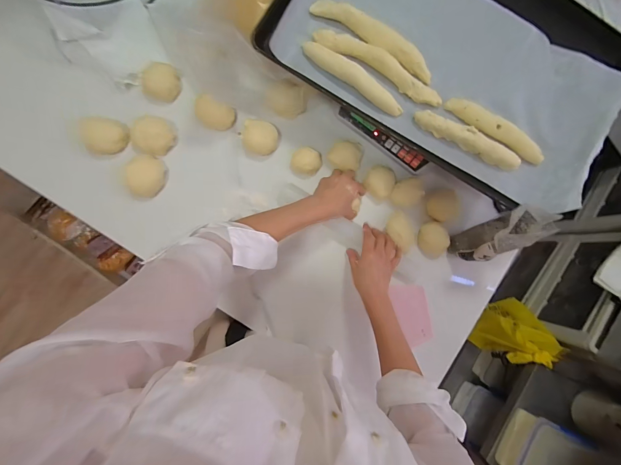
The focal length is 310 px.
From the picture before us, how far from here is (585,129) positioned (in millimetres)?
534

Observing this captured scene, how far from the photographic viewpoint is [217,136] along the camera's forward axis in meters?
0.593

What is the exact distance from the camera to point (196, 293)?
0.306 m

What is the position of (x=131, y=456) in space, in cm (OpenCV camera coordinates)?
(-9.6, 12.0, 17.0)

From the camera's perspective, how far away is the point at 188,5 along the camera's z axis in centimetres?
61.0

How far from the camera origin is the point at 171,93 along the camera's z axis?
0.594 meters

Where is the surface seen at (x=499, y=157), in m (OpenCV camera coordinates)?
(0.328, -0.130, 0.516)

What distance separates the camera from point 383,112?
0.526 meters

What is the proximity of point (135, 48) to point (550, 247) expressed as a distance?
1.717 m

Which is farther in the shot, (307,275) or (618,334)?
(618,334)

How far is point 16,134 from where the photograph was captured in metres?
0.590

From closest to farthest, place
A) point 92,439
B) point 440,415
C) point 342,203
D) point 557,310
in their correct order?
point 92,439
point 440,415
point 342,203
point 557,310

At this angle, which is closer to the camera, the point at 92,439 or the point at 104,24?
the point at 92,439

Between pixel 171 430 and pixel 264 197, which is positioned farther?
pixel 264 197

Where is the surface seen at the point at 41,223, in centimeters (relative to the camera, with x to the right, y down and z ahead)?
(-102.0, -3.6, 121.0)

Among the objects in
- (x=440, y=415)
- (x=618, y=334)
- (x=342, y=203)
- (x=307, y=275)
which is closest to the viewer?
(x=440, y=415)

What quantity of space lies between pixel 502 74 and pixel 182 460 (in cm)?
70.9

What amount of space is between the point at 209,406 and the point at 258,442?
4.2cm

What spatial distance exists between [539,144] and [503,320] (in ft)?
2.731

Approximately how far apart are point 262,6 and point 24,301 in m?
1.621

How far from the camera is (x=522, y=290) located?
4.387ft

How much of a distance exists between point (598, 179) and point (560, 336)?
797mm

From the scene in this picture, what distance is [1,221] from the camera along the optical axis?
4.367 feet
